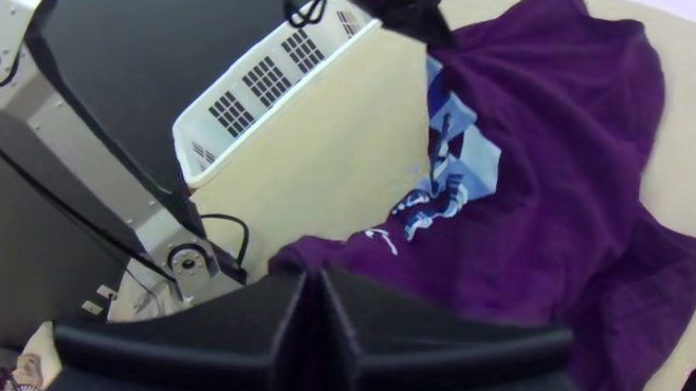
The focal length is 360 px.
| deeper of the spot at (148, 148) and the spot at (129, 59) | spot at (148, 148) |
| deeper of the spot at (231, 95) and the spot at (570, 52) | spot at (231, 95) |
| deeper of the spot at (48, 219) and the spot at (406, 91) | spot at (48, 219) |
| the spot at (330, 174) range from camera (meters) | 0.462 |
